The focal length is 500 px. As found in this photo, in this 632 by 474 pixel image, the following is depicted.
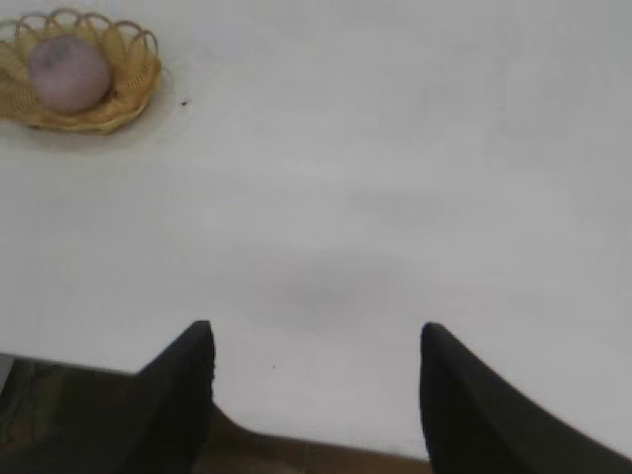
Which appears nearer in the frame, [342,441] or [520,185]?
[342,441]

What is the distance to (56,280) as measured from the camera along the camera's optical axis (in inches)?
14.35

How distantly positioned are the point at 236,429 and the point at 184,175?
7.87 inches

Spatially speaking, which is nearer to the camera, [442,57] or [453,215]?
[453,215]

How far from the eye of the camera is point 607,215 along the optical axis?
370 mm

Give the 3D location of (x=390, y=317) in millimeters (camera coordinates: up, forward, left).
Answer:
(-61, 339, -48)

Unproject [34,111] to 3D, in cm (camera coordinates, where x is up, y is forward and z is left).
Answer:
(9.5, 42.0, 23.4)

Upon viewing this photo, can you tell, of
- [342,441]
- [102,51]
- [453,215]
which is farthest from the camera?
[102,51]

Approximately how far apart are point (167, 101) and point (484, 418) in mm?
425

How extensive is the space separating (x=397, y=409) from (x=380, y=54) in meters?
0.311

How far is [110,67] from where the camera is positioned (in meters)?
0.443

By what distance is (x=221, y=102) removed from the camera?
446 mm

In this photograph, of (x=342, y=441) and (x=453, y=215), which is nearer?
(x=342, y=441)

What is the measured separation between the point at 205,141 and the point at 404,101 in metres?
0.172

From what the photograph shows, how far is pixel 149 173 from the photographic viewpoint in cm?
41.0

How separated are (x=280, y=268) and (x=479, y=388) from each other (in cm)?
27.6

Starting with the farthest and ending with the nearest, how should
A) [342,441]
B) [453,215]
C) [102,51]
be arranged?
[102,51] > [453,215] > [342,441]

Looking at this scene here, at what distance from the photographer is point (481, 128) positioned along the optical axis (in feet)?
1.366

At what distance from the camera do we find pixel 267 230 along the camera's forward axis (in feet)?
1.238

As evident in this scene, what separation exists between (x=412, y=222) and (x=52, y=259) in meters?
0.265

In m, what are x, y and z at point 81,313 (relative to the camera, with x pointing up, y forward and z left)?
(-0.060, 0.351, 0.163)

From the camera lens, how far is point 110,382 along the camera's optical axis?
32.9cm

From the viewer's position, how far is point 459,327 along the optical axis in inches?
13.12
